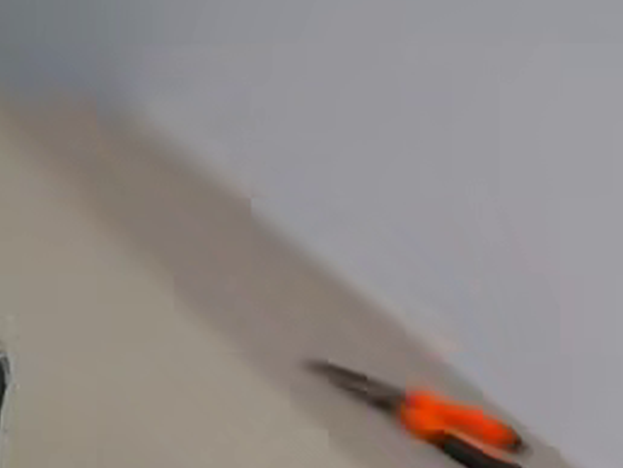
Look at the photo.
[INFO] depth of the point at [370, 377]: 65.4 centimeters.
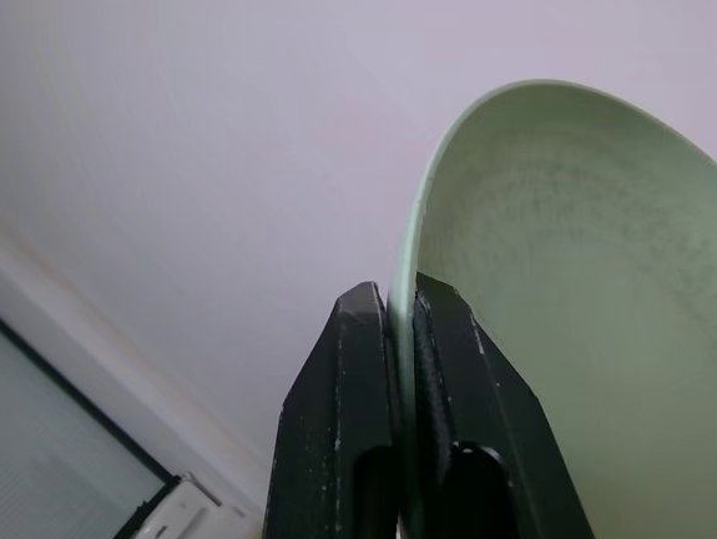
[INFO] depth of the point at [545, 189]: 15.7 centimeters.
